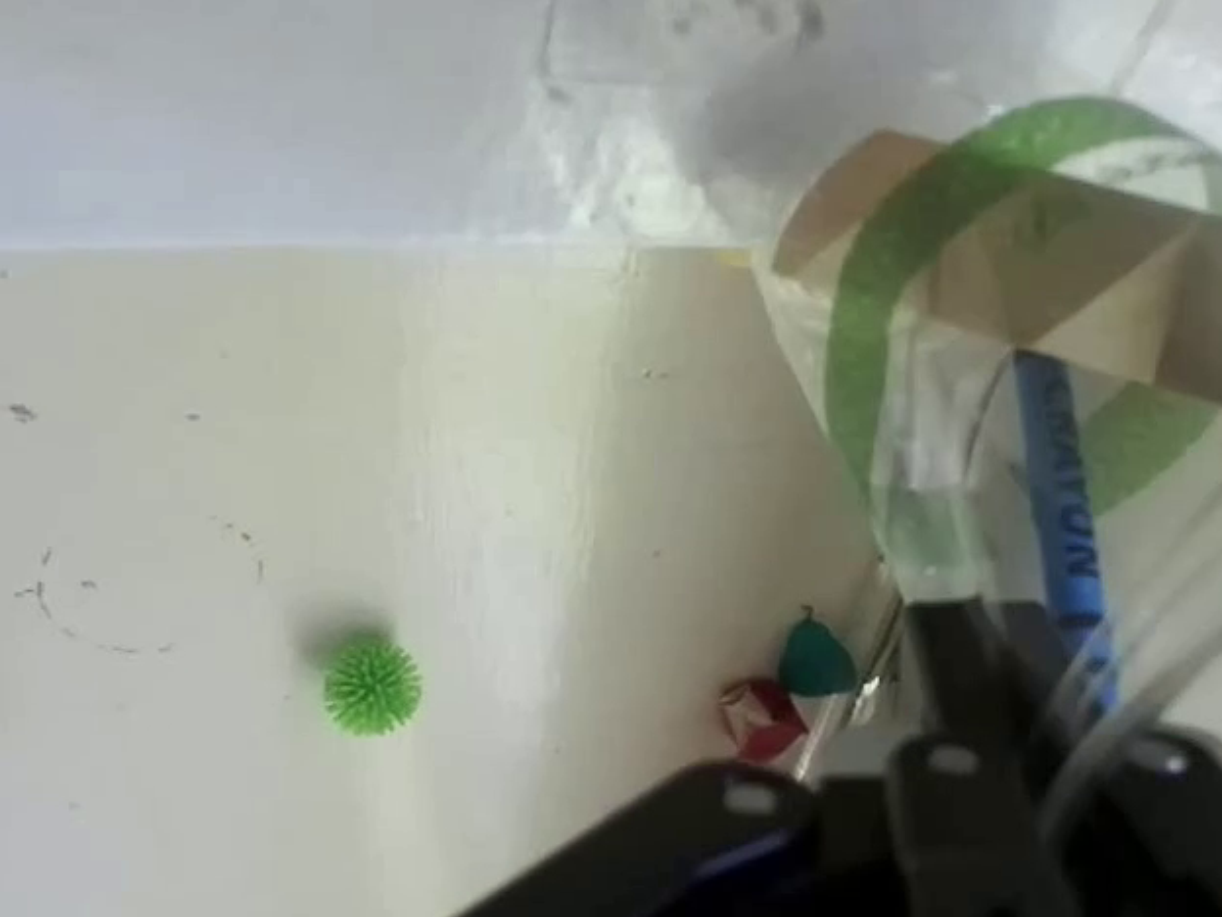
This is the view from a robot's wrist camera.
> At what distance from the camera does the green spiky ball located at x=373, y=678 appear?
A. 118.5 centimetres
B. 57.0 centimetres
B
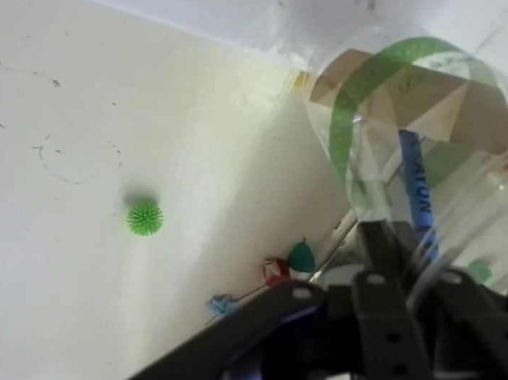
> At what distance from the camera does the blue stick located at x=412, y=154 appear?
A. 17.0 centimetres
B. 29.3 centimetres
A
